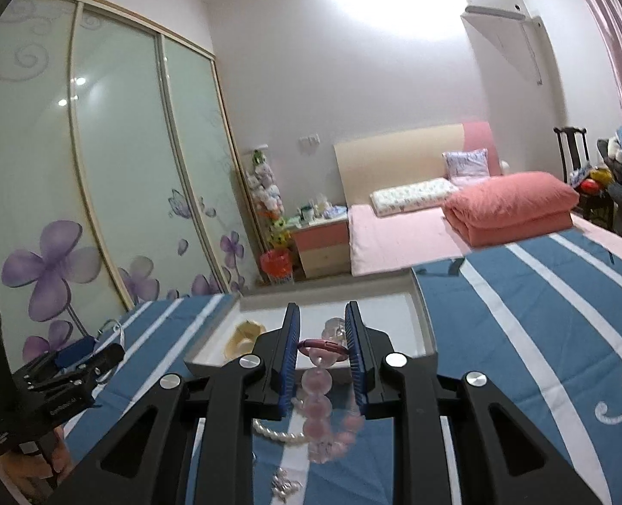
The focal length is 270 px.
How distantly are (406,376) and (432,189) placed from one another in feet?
6.557

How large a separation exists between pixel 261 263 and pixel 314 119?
4.329 feet

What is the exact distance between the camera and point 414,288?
0.389 m

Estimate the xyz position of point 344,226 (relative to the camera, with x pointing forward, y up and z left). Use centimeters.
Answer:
(204.2, 20.0, -25.9)

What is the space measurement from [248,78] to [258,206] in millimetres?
1238

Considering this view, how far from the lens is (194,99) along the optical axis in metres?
1.672

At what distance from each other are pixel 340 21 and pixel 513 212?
2170 mm

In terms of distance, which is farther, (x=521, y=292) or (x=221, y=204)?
(x=221, y=204)

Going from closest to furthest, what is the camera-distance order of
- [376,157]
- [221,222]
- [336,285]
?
[336,285], [221,222], [376,157]

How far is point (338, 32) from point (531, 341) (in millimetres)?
2587

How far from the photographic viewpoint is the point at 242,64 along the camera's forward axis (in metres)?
1.980

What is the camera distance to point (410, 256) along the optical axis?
1.202 m

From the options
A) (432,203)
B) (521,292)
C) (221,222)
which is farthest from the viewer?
(221,222)

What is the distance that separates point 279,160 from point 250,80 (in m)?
0.844

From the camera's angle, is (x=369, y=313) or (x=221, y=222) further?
(x=221, y=222)

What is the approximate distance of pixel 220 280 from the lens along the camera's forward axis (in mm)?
1760

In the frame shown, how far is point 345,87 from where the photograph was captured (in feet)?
6.424

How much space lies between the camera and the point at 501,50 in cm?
149.8

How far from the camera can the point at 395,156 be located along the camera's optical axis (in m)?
2.049

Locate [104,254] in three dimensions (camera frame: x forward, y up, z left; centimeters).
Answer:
(84.8, -1.5, 85.0)

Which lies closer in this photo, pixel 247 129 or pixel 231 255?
pixel 231 255

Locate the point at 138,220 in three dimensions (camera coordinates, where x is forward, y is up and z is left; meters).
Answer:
(1.133, 0.155, 0.878)

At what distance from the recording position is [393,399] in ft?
0.210
